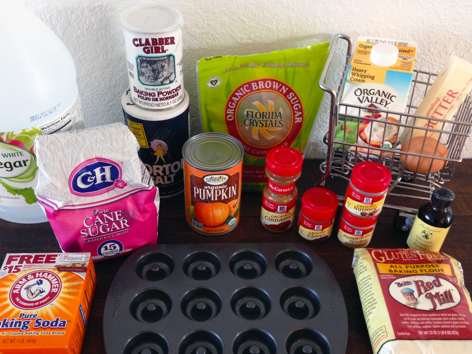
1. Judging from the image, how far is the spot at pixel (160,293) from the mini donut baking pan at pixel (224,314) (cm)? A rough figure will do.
The real-world distance between the spot at pixel (160,293) and the mini donut baking pan at pixel (224,314) is approximately 8 centimetres.
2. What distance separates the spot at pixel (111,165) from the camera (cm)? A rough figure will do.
From the lens, the spot at pixel (111,165) is about 73 centimetres away.
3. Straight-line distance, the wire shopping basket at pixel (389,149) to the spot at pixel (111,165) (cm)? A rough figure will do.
The vector from the wire shopping basket at pixel (389,149) to the spot at pixel (111,165) has a length of 33 centimetres.
